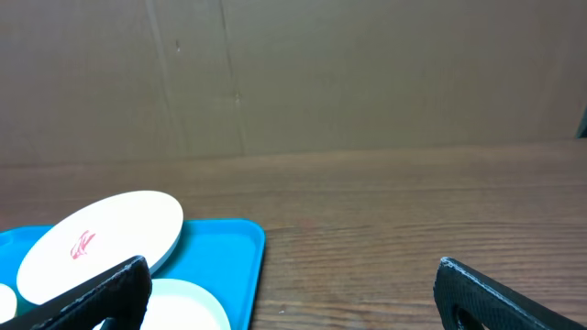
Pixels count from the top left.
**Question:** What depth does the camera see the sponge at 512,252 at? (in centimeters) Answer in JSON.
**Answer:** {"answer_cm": null}

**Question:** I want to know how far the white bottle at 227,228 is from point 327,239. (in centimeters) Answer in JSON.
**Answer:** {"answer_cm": null}

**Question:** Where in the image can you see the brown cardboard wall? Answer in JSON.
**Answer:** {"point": [293, 73]}

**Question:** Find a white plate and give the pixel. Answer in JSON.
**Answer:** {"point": [102, 240]}

